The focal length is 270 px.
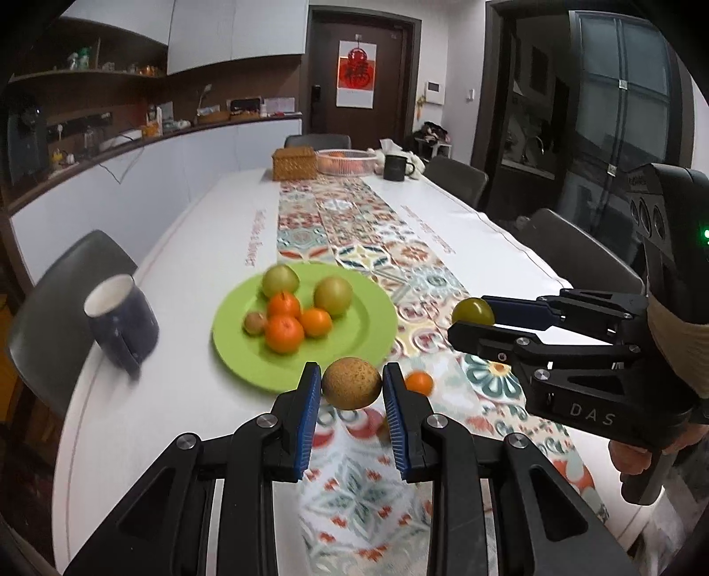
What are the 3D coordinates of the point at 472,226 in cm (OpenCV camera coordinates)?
(31.8, -19.7, 64.7)

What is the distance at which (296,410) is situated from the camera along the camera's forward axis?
87 millimetres

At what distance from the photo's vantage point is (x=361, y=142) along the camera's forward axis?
222.0cm

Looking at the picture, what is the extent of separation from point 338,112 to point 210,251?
219.0 centimetres

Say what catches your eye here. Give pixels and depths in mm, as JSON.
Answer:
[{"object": "red paper hanging", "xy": [355, 73], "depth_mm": 1769}]

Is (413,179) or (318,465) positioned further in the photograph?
(413,179)

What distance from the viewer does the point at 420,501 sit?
0.572ft

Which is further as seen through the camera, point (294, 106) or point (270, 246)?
point (294, 106)

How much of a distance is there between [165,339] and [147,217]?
1254mm

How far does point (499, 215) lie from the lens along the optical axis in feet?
6.58

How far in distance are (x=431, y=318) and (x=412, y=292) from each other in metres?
0.06

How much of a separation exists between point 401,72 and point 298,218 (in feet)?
7.59

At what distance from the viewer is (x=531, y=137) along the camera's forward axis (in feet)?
6.80

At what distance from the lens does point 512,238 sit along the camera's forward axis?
612 mm

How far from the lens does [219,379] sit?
0.26m

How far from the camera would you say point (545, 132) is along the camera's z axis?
2.03 metres

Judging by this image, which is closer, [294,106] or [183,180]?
[183,180]

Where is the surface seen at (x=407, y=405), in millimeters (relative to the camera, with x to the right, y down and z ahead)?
(20, 37, 89)
